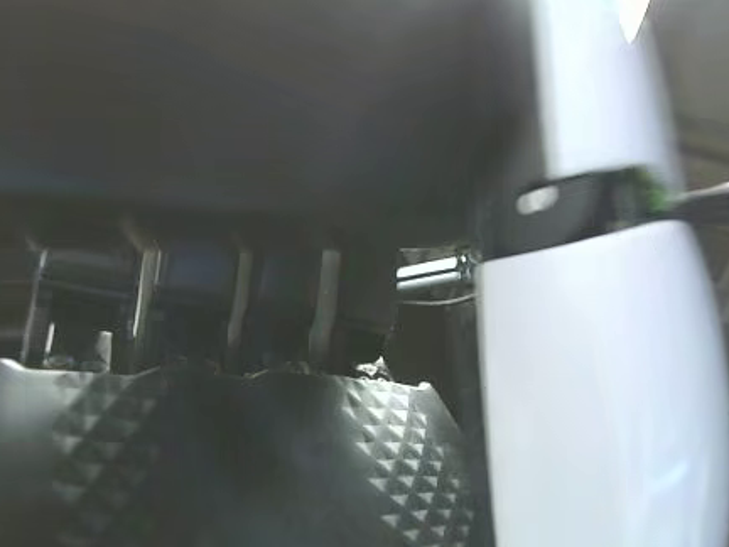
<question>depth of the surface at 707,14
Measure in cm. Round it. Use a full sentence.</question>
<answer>The distance from the camera to the surface at 707,14 is 178 cm.</answer>
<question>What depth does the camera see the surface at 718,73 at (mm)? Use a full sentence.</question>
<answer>The distance from the camera to the surface at 718,73 is 1786 mm.</answer>
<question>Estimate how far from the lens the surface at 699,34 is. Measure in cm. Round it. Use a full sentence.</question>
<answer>In camera coordinates, the surface at 699,34 has a depth of 181 cm.</answer>
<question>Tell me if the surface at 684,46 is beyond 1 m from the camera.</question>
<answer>yep</answer>
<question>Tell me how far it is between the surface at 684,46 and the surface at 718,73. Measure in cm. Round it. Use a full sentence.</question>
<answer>distance from the surface at 684,46 to the surface at 718,73 is roughly 14 cm</answer>
